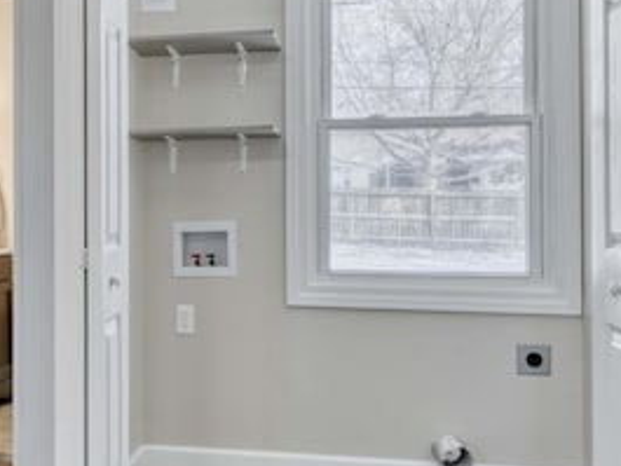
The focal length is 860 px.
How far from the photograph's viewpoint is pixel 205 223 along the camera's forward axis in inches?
145

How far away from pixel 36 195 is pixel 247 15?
1.50 m

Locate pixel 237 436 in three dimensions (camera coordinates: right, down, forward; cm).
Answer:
(-32, 87, 371)

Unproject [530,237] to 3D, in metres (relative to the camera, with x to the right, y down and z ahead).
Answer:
(0.85, 0.01, 3.66)

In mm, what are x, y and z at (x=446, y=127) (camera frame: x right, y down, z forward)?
(536, -433, 3671)

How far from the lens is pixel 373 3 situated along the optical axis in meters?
3.67

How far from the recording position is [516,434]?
367 cm

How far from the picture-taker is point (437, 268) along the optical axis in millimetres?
3700

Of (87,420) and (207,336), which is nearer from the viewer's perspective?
(87,420)

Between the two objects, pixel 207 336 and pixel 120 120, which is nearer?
pixel 120 120

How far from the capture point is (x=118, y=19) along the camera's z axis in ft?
7.96

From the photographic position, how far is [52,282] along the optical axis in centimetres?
250

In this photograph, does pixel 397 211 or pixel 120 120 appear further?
pixel 397 211

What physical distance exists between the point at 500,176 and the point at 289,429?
1.35 meters

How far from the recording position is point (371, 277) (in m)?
3.68

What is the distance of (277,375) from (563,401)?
1.11 meters

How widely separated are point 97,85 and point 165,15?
5.04ft

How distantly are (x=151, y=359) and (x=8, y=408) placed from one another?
152 centimetres

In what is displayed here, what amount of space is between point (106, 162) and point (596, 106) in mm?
1304

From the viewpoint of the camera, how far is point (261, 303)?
3.70 metres

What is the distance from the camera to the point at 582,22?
11.7 feet
